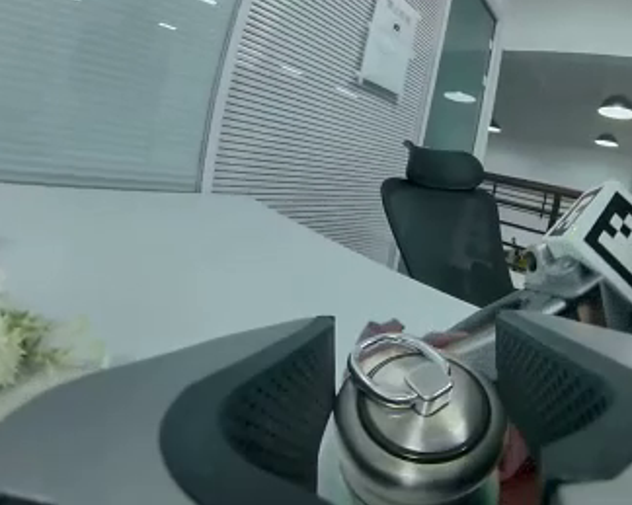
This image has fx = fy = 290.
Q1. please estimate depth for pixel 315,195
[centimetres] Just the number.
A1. 114.2

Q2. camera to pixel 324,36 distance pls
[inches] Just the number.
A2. 34.5

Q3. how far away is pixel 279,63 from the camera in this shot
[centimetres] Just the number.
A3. 83.9

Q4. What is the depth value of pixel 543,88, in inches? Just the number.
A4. 99.5

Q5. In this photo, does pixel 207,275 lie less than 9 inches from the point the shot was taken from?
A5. no

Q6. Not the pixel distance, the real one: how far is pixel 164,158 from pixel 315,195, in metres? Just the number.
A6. 0.548

